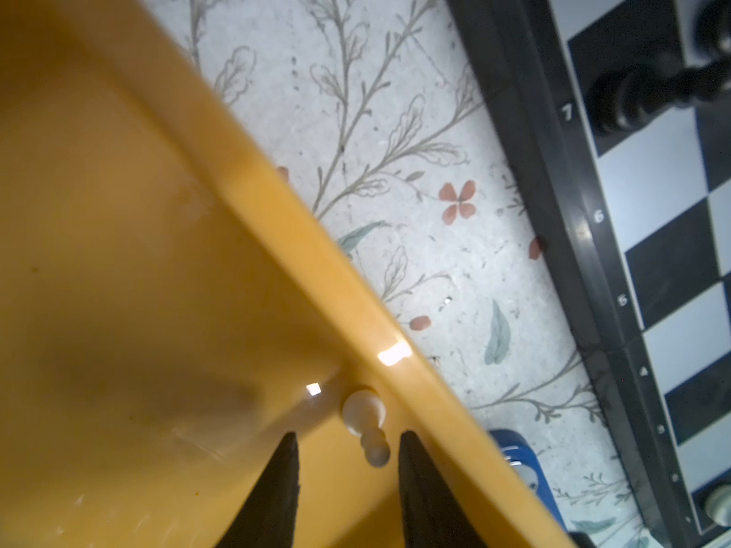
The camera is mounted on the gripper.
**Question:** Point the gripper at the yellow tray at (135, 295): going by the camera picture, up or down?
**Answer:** Move up in the image.

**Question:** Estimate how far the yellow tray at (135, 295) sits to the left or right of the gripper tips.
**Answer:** Looks like 2.4 inches left.

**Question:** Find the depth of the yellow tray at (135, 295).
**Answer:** About 3.6 inches.

